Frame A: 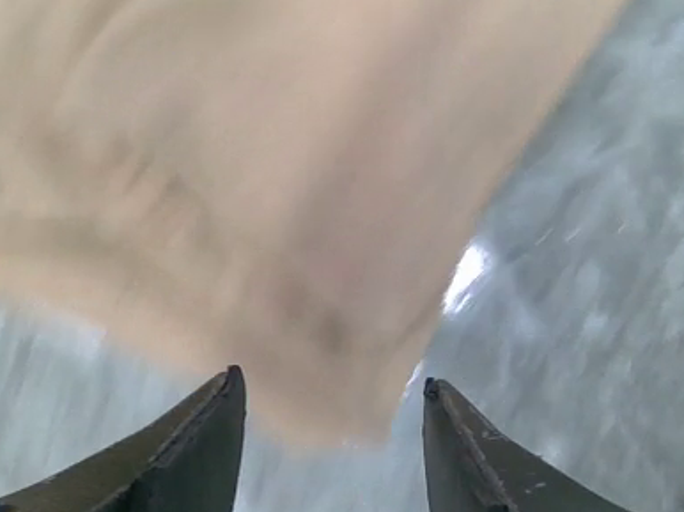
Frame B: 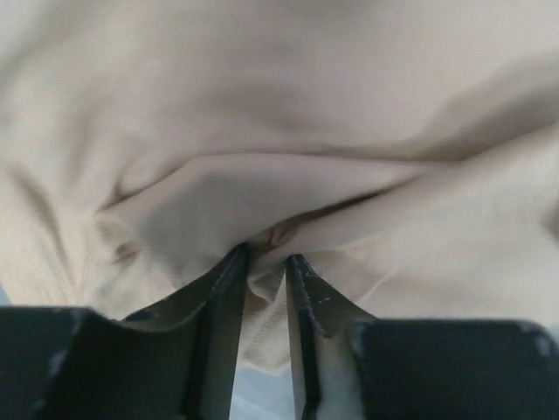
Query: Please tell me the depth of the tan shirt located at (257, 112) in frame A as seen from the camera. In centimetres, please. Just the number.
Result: 23.6
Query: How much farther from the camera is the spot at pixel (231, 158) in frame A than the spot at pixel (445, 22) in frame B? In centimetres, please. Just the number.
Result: 11.2
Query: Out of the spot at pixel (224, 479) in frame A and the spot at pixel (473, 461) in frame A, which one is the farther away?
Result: spot at pixel (224, 479) in frame A
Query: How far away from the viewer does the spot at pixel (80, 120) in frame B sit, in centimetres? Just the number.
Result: 13.3
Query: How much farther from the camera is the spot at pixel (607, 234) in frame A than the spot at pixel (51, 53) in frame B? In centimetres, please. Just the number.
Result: 12.2
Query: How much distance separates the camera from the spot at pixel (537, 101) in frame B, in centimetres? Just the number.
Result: 14.4
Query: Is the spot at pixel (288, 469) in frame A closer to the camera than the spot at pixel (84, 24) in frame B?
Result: no
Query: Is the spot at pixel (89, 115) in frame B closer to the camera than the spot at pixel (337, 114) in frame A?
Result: yes
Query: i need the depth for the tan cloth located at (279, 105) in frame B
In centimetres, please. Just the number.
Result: 13.6
